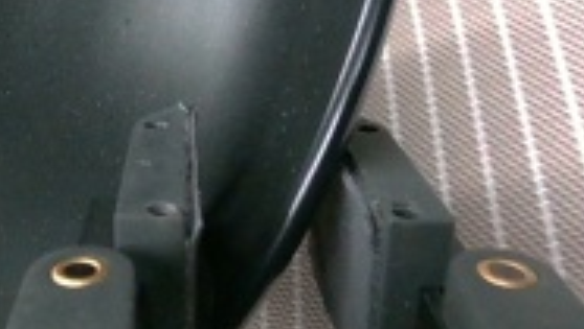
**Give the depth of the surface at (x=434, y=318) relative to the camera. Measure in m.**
0.074 metres

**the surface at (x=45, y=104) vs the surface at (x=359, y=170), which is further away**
The surface at (x=45, y=104)

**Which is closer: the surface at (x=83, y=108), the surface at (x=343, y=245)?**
The surface at (x=343, y=245)

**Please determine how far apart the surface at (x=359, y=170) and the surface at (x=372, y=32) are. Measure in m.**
0.016 metres

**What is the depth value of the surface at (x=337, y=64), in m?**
0.083 metres

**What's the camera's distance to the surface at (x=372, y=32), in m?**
0.080 metres

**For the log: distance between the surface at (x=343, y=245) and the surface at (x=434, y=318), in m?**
0.015 metres

